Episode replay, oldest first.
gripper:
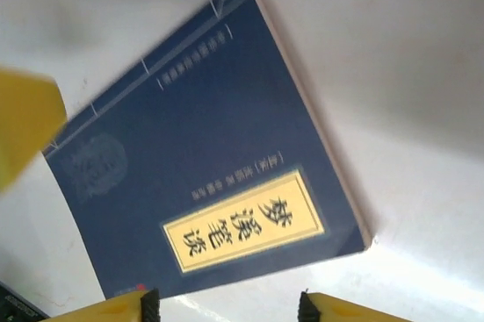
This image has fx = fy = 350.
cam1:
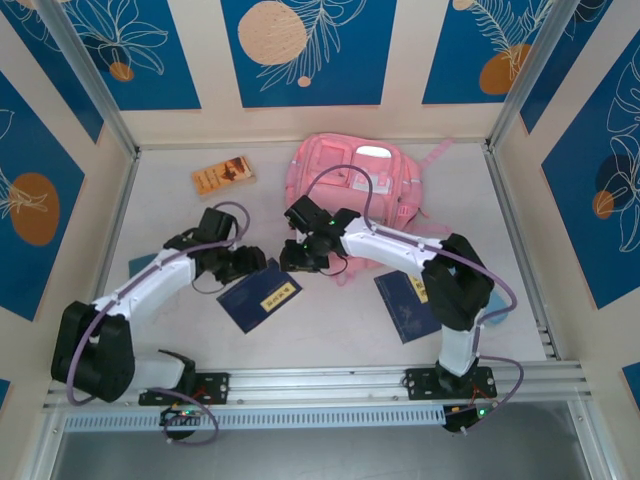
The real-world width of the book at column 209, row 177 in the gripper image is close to 0.134 m.
